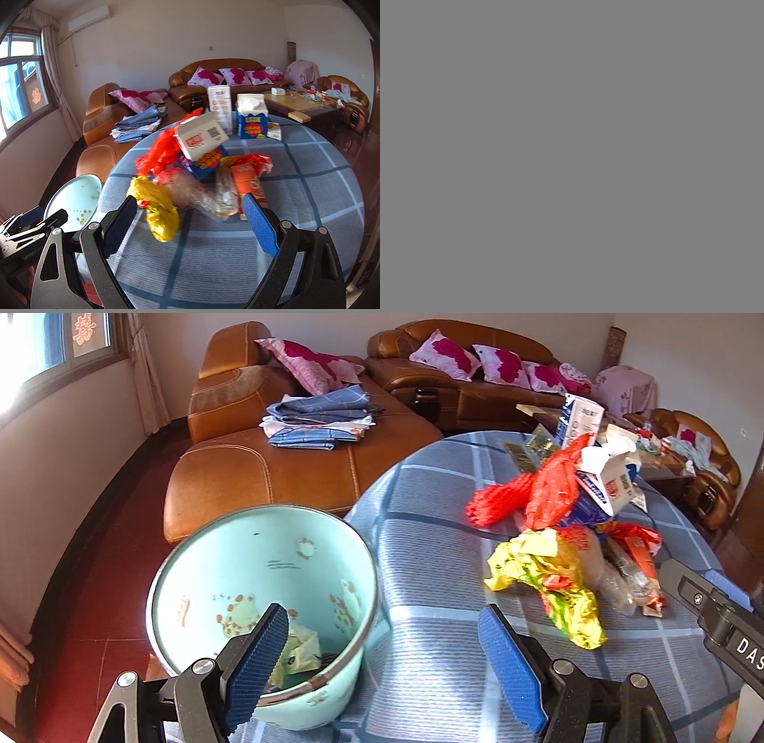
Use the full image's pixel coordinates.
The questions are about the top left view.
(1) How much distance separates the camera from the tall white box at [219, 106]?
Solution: 349 mm.
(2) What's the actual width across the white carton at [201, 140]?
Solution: 73 mm.
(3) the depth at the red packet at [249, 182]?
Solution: 204 mm.
